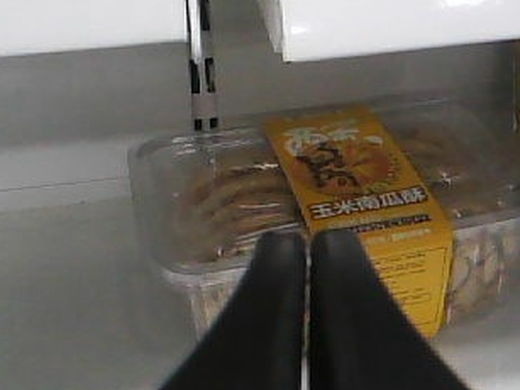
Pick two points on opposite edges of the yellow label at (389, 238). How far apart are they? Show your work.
True size: about 15.2 cm
Endpoints: (303, 117), (443, 315)
Apparent size = sqrt((443 - 303)^2 + (315 - 117)^2) = 242 px
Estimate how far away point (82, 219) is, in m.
0.613
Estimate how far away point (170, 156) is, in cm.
52.2
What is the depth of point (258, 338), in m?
0.087
